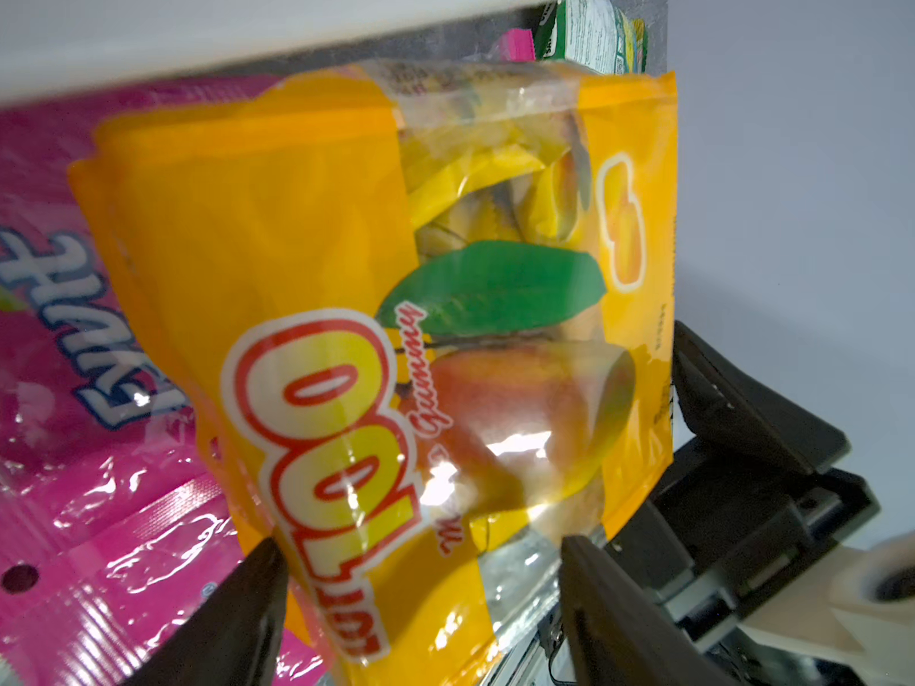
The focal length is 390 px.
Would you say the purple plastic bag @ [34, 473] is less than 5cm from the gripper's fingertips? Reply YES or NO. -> NO
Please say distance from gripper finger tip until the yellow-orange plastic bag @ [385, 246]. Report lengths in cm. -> I'd put it at 7.1cm.
